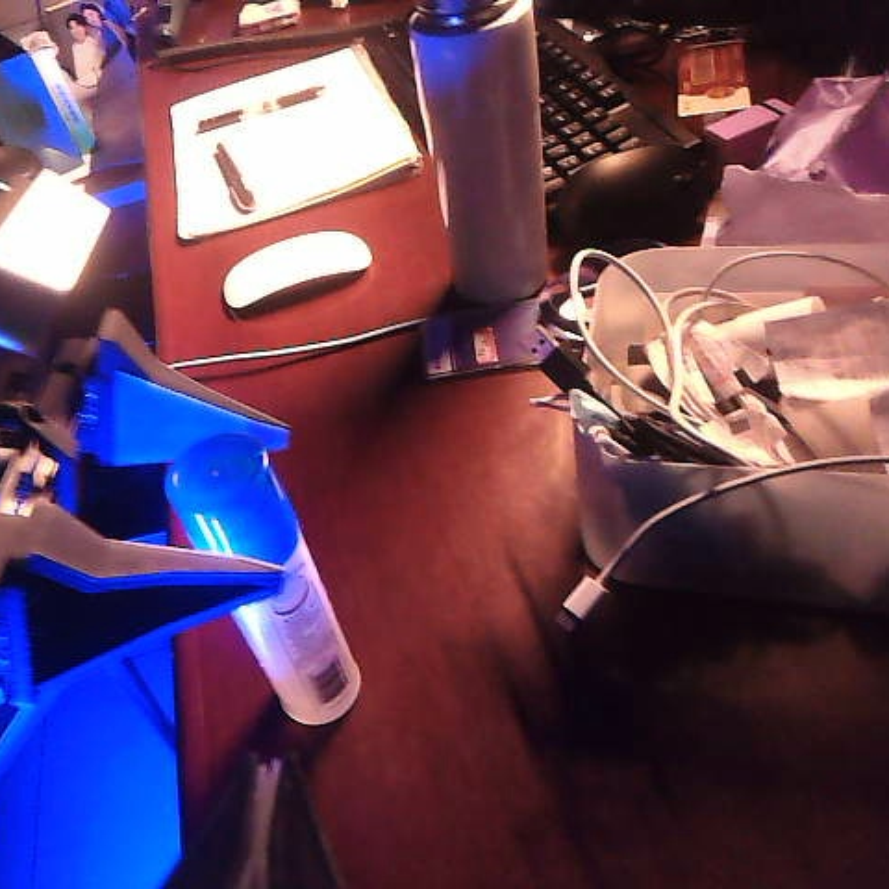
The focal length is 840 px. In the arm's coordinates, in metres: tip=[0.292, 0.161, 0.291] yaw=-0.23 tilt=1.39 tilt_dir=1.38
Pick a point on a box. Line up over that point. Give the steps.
Box: pixel (828, 538)
Spot straight below the gripper: below the picture
Error right in the picture ≈ 0.156 m
Error up in the picture ≈ 0.179 m
Picture right, in the arm's axes = (cos(yaw), sin(yaw)) = (cos(-0.23), sin(-0.23)) = (0.974, -0.228)
Picture up, in the arm's axes = (-sin(yaw), cos(yaw)) = (0.228, 0.974)
Move = error right × picture right + error up × picture up = 0.156 × (0.974, -0.228) + 0.179 × (0.228, 0.974) = (0.193, 0.139) m
New position = tip + move = (0.292, 0.161) + (0.193, 0.139) = (0.485, 0.300) m
Distance to move = √(0.193² + 0.139²) = 0.238 m
Already lined up (within 0.02 m)? 0.238 ≥ 0.02, so no
